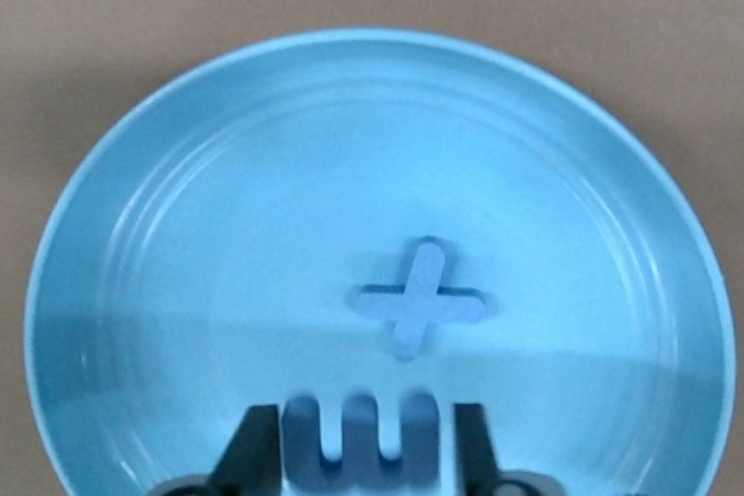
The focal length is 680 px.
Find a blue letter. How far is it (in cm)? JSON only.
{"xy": [358, 439], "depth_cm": 20.8}
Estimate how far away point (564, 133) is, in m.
0.179
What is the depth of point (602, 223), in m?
0.191
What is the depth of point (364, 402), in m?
0.212
